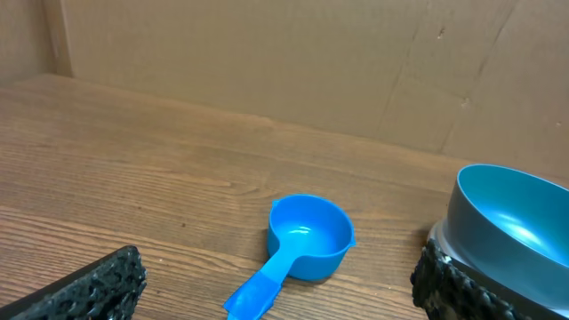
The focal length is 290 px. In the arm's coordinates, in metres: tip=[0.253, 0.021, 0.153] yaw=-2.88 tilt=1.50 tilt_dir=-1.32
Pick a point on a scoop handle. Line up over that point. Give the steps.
Scoop handle: at (247, 303)
Going straight down, the gripper lands: below the picture
Gap right in the picture ~ -0.004 m
Gap up in the picture ~ 0.060 m
Picture right, in the arm's axes = (cos(yaw), sin(yaw)) = (cos(-2.88), sin(-2.88)) = (-0.966, -0.259)
Picture up, in the arm's axes = (-sin(yaw), cos(yaw)) = (0.259, -0.966)
Move = gap right * picture right + gap up * picture up = -0.004 * (-0.966, -0.259) + 0.060 * (0.259, -0.966) = (0.019, -0.057) m
Target = tip + move = (0.253, 0.021) + (0.019, -0.057) = (0.272, -0.036) m
Length of the move = sqrt(0.019**2 + (-0.057)**2) = 0.060 m
Lined up before moving (within 0.02 m)? 0.060 >= 0.02, so no
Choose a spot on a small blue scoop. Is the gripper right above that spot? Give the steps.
Small blue scoop: at (311, 240)
Going straight down, the gripper lands: below the picture
Gap right in the picture ~ 0.061 m
Gap up in the picture ~ 0.169 m
Picture right, in the arm's axes = (cos(yaw), sin(yaw)) = (cos(-2.88), sin(-2.88)) = (-0.966, -0.259)
Picture up, in the arm's axes = (-sin(yaw), cos(yaw)) = (0.259, -0.966)
Move = gap right * picture right + gap up * picture up = 0.061 * (-0.966, -0.259) + 0.169 * (0.259, -0.966) = (-0.015, -0.179) m
Target = tip + move = (0.253, 0.021) + (-0.015, -0.179) = (0.238, -0.158) m
Length of the move = sqrt((-0.015)**2 + (-0.179)**2) = 0.180 m
Lined up (within 0.02 m)? 0.180 >= 0.02, so no
